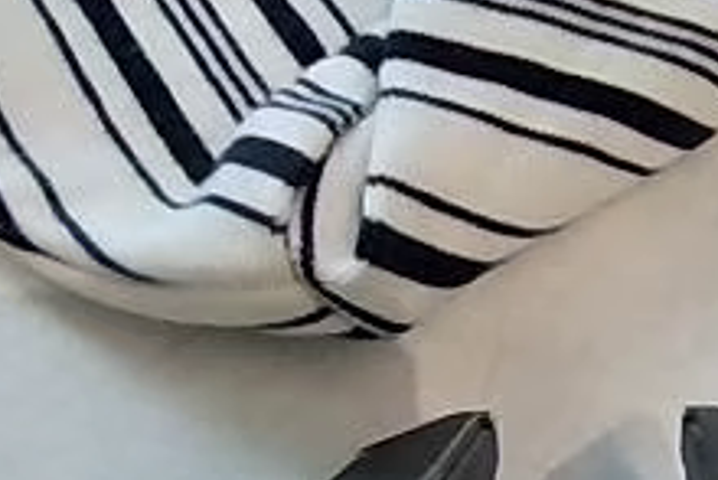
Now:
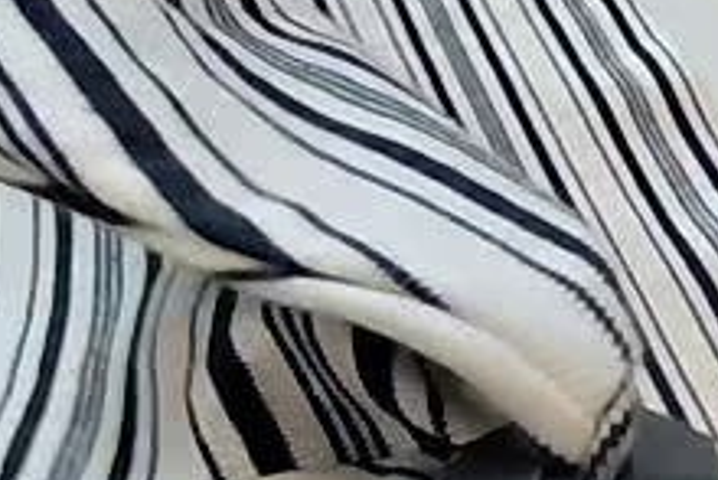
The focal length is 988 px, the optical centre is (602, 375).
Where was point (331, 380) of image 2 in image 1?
moved
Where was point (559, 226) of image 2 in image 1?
moved
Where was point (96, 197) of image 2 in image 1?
moved
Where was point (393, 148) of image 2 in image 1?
moved
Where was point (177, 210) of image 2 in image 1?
moved
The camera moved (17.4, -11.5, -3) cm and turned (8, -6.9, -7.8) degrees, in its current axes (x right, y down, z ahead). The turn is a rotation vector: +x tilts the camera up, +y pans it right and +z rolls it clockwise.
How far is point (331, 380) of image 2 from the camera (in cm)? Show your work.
In image 1: it moved, so can't triangulate
Depth ≈ 9.8 cm
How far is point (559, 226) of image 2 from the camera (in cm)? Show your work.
In image 1: it moved, so can't triangulate
Depth ≈ 10.0 cm
